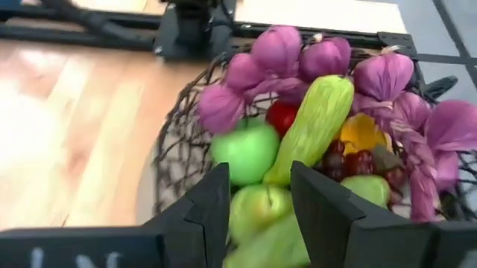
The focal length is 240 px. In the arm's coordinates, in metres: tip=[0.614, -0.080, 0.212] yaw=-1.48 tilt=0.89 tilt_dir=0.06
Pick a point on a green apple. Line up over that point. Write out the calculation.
Green apple: at (256, 211)
Going straight down, the gripper lands at: (245, 226)
Offset right in the image ≈ 0.010 m
Offset up in the image ≈ 0.011 m
Image right, in the arm's axes = (cos(yaw), sin(yaw)) = (cos(-1.48), sin(-1.48)) = (0.091, -0.996)
Image up, in the arm's axes = (-sin(yaw), cos(yaw)) = (0.996, 0.091)
Move = offset right × image right + offset up × image up = 0.010 × (0.091, -0.996) + 0.011 × (0.996, 0.091) = (0.012, -0.009) m
Target = tip + move = (0.614, -0.080) + (0.012, -0.009) = (0.626, -0.089) m
Length of the move = √(0.012² + (-0.009)²) = 0.015 m
Lined up before the move (within 0.02 m)? 0.015 < 0.02, so yes
